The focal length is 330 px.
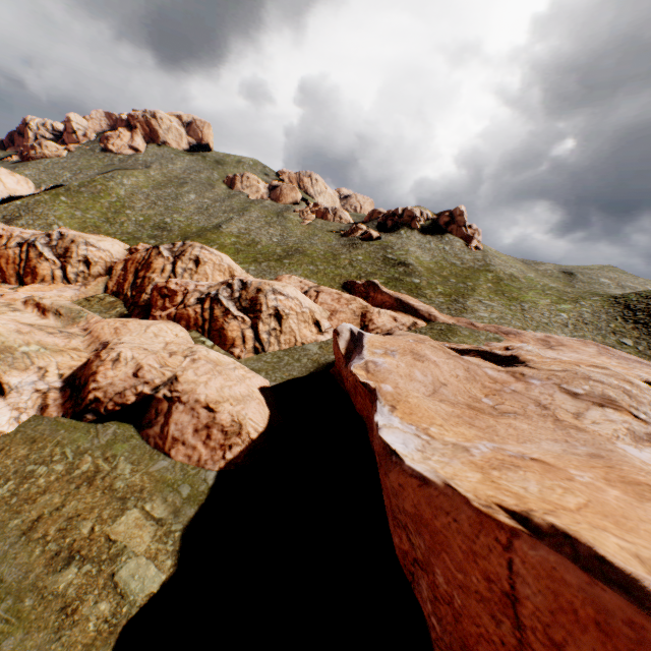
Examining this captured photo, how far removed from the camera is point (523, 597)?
22.5ft

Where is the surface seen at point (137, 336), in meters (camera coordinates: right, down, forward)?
(-16.40, 0.93, 28.44)

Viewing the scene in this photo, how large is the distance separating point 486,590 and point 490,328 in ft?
112

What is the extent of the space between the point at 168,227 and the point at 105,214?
1381cm

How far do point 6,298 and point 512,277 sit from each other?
7114cm

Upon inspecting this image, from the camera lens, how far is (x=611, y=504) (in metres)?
8.37

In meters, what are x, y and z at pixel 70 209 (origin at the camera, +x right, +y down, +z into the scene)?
(-51.76, -23.66, 66.12)

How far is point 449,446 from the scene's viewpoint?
11.7 m

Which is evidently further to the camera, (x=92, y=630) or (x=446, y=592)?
(x=92, y=630)

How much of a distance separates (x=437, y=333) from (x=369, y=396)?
2268 cm

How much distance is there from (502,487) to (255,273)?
160ft

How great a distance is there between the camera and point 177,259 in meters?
41.8

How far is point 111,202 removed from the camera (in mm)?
73250

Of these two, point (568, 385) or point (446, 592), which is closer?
point (446, 592)

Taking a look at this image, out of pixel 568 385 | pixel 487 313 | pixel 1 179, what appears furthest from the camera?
pixel 1 179

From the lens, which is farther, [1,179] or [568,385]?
[1,179]

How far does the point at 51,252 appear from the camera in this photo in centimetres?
4397

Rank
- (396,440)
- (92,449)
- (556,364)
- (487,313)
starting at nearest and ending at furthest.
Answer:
1. (396,440)
2. (92,449)
3. (556,364)
4. (487,313)

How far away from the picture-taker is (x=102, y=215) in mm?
69375

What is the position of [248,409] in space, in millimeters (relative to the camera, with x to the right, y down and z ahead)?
(-5076, 5547, 21516)

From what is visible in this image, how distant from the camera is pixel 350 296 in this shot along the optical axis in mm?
40531

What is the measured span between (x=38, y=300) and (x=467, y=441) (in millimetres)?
41117

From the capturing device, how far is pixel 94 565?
14.0 metres
